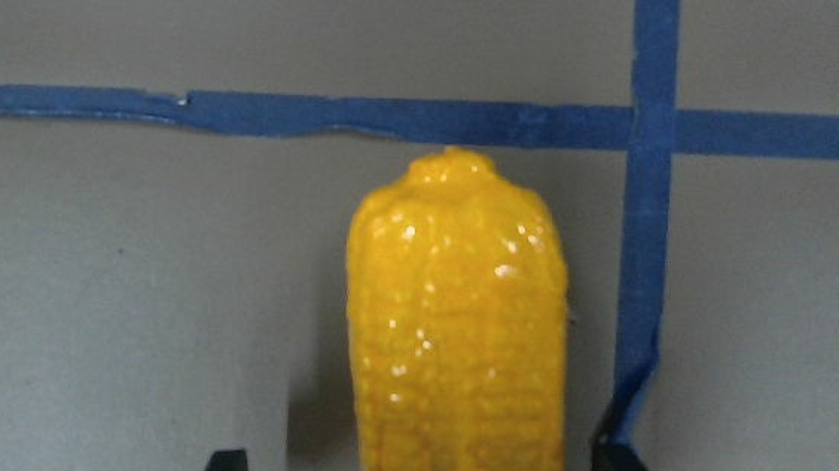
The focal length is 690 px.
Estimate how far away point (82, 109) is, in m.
0.160
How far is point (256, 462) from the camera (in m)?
0.161
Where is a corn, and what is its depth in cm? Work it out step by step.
Pixel: (457, 274)
Edges: (351, 364), (564, 364)
Span in pixels = 564 − 351 = 213 px
Actual span ≈ 3.9 cm
Depth = focal length × actual span ÷ span in pixels = 690 × 3.9 ÷ 213 = 12.6 cm
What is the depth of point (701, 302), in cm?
15.4
